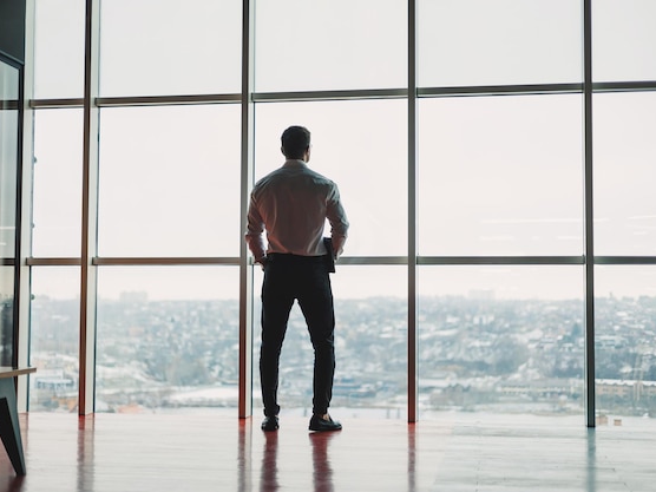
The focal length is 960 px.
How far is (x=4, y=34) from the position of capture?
195 inches

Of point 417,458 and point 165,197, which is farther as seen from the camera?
point 165,197

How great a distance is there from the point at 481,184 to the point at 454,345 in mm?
834

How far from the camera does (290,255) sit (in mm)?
4402

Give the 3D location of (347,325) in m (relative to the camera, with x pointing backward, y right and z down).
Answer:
(-5.00, 0.10, 0.41)

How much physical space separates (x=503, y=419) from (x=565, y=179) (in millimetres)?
1247

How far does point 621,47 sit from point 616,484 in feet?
8.07

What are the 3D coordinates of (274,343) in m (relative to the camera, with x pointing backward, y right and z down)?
(-4.49, -0.25, 0.46)

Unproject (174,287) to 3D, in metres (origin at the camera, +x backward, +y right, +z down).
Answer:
(-5.17, -0.83, 0.22)

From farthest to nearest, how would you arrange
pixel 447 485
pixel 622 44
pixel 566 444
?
pixel 622 44
pixel 566 444
pixel 447 485

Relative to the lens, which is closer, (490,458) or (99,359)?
(490,458)

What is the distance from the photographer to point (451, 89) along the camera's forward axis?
4.93 metres

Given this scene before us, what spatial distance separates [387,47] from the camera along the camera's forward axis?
5.00 metres

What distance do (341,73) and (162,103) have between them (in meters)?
1.00

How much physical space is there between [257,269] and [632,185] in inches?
77.5

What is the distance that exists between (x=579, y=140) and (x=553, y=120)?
0.17 metres

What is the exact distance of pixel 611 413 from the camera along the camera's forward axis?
473 cm

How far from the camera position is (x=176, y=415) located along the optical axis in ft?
16.4

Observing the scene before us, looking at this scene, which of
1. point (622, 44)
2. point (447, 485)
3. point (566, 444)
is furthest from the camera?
point (622, 44)

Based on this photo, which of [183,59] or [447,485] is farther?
[183,59]

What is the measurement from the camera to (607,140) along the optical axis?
15.7 ft

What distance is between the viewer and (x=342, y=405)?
4.96 m

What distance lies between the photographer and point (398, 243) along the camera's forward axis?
16.2ft
